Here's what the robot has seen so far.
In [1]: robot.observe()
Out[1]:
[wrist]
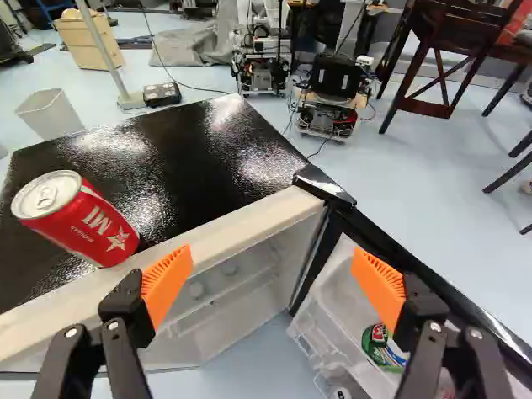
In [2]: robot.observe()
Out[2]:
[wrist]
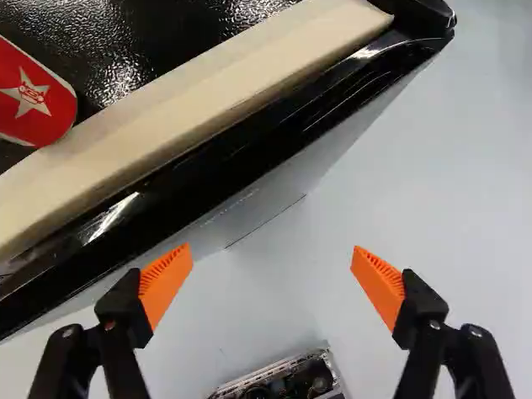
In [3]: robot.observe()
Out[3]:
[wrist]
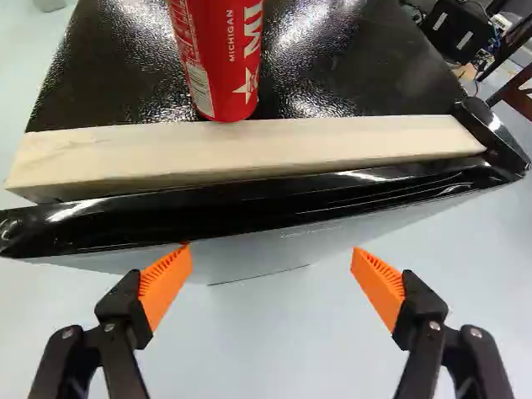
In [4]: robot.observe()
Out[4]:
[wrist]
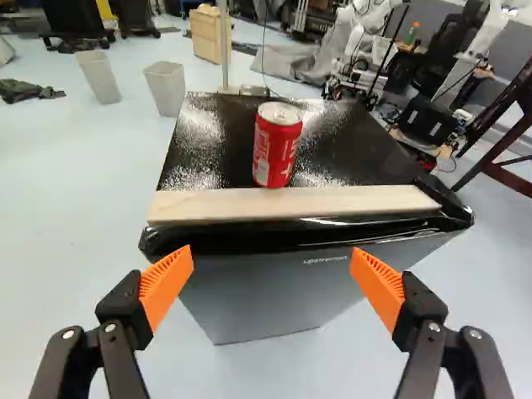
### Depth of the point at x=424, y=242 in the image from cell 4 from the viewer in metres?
0.315m

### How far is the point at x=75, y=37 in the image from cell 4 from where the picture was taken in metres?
3.014m

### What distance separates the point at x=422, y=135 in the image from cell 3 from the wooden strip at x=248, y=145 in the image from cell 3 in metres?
0.182m

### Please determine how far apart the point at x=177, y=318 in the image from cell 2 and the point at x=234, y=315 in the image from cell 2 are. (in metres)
0.249m

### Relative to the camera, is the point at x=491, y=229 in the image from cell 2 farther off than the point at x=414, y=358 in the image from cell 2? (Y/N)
Y

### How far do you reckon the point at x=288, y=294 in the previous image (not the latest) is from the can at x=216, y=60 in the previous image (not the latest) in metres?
0.885m

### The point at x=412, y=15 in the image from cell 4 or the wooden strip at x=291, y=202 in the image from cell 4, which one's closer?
The wooden strip at x=291, y=202 in the image from cell 4

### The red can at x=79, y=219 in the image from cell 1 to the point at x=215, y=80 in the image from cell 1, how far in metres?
2.753m

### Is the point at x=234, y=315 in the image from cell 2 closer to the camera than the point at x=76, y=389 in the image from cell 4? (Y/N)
N

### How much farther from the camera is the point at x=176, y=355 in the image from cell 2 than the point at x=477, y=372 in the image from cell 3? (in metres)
0.765m

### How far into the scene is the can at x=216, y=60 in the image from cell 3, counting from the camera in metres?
0.137m

